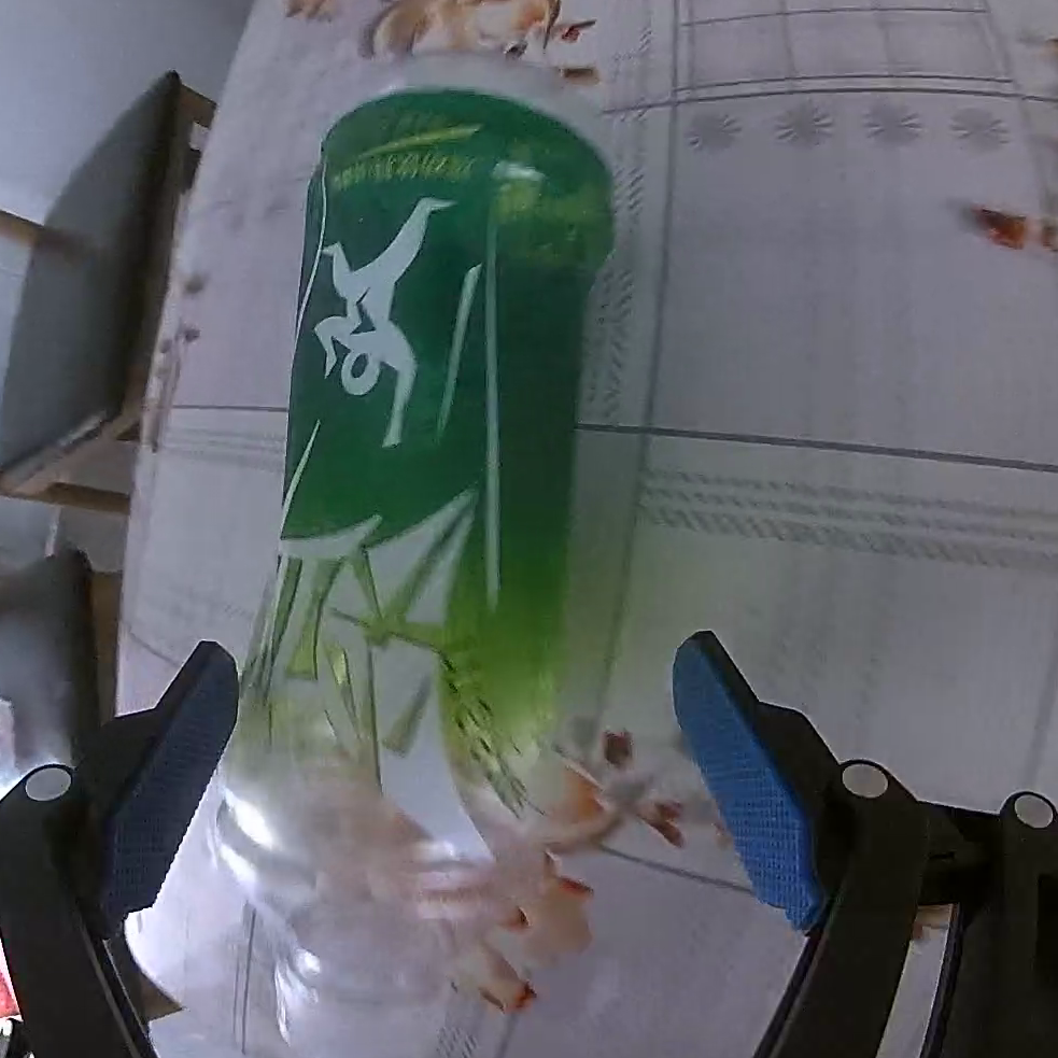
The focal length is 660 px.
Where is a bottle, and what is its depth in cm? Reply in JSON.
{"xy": [389, 761], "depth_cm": 10.1}
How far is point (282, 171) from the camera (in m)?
0.26
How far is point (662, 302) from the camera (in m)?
0.15
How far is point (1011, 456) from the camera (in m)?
0.10
